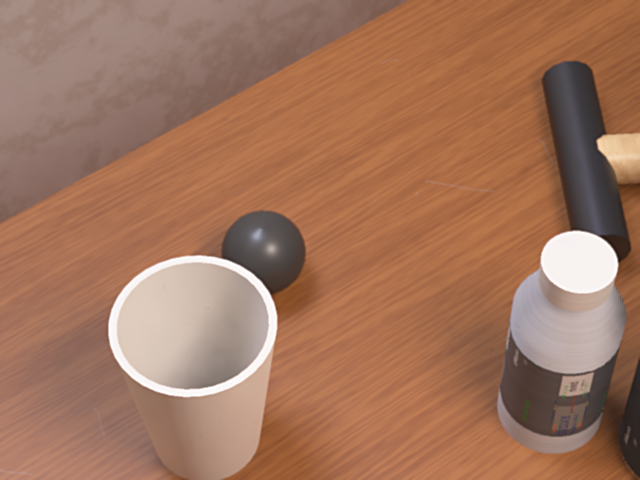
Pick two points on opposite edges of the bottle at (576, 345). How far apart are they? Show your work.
Real size ≈ 4.6 cm
Opposite edges: (509, 329), (617, 355)
Apparent size = sqrt((617 - 509)^2 + (355 - 329)^2) = 111 px
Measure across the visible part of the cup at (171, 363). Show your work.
Real size ≈ 6.3 cm
Opposite edges: (115, 355), (268, 378)
Apparent size = sqrt((268 - 115)^2 + (378 - 355)^2) = 155 px
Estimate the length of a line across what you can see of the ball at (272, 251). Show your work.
Real size ≈ 3.8 cm
Opposite edges: (234, 223), (300, 272)
Apparent size = sqrt((300 - 234)^2 + (272 - 223)^2) = 82 px
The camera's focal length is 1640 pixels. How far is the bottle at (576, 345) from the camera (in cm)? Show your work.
Distance from the camera = focal length * real size / apparent size = 1640 * 4.6 / 111 = 68.0 cm
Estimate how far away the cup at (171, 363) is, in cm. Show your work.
Distance from the camera = focal length * real size / apparent size = 1640 * 6.3 / 155 = 66.7 cm
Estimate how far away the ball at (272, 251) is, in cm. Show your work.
Distance from the camera = focal length * real size / apparent size = 1640 * 3.8 / 82 = 76.0 cm
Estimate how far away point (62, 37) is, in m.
1.154
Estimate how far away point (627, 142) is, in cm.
79.8
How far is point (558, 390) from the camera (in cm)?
68.2
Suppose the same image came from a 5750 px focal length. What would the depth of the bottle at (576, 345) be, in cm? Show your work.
Distance from the camera = focal length * real size / apparent size = 5750 * 4.6 / 111 = 238.3 cm
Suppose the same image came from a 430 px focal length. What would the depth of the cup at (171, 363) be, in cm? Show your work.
Distance from the camera = focal length * real size / apparent size = 430 * 6.3 / 155 = 17.5 cm
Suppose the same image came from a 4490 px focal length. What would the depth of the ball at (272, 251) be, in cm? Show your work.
Distance from the camera = focal length * real size / apparent size = 4490 * 3.8 / 82 = 208.1 cm
